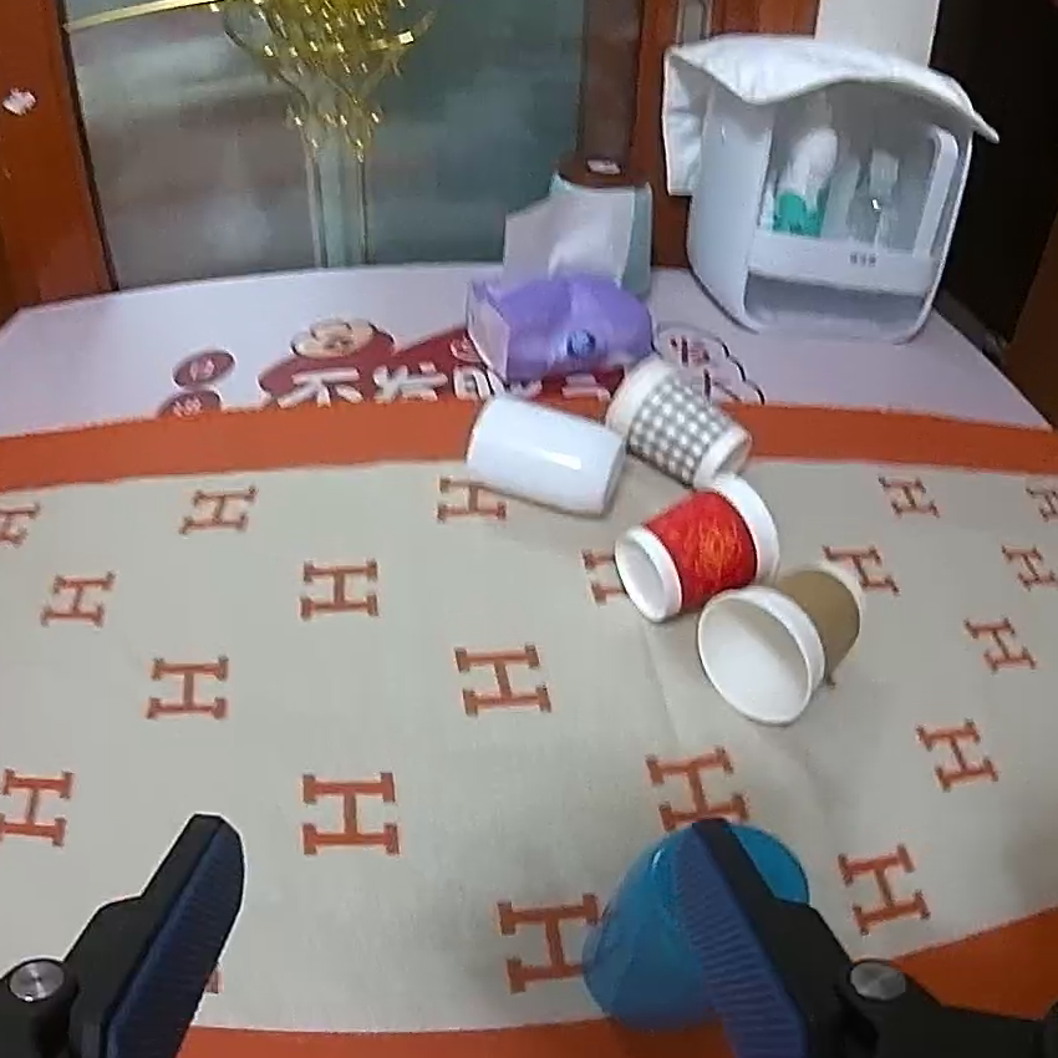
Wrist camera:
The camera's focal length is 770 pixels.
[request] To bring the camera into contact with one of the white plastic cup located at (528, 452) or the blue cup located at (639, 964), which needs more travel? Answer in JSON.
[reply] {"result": "the white plastic cup"}
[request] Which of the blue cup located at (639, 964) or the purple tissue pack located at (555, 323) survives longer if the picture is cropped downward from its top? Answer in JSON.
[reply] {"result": "the blue cup"}
